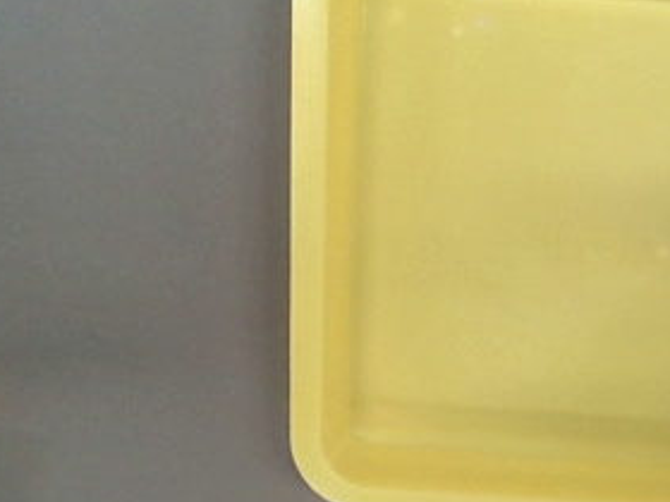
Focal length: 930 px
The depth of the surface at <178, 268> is 18 in.
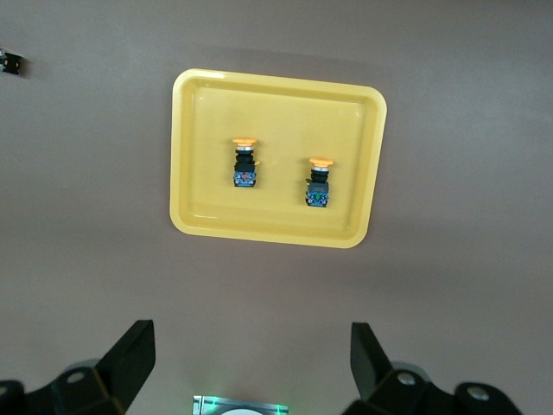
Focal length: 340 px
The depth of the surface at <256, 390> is 26 in.
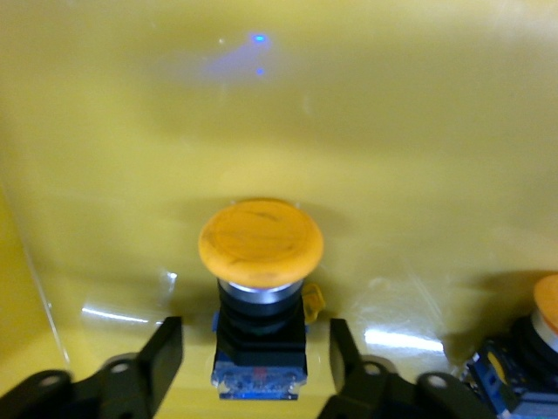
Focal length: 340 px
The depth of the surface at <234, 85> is 4 in.
